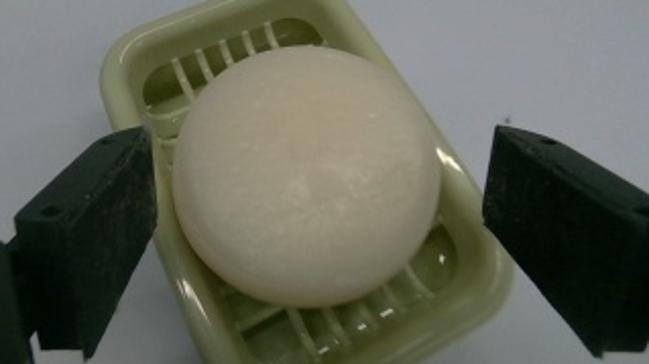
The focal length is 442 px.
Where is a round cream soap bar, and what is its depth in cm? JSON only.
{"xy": [306, 173], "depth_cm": 10.1}
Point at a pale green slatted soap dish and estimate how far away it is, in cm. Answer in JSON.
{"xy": [147, 55], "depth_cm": 14.3}
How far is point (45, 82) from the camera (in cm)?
17.0
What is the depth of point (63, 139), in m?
0.160
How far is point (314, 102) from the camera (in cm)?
11.0
